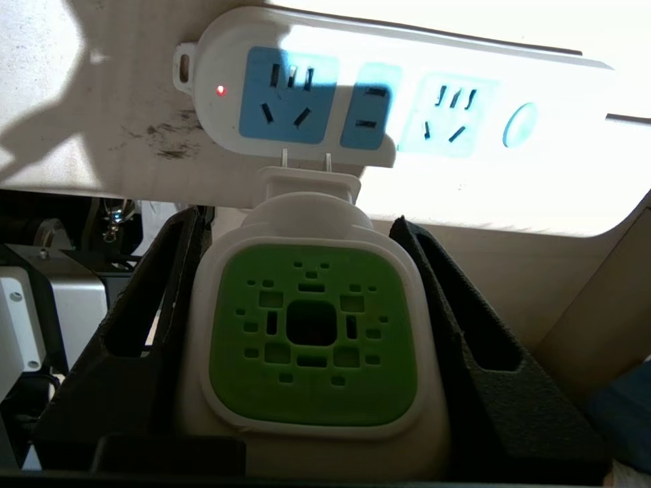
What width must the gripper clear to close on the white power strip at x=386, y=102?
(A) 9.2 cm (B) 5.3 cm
(B)
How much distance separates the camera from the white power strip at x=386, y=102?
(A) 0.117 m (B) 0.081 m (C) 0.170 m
(C)
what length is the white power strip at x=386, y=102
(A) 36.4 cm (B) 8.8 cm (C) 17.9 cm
(C)
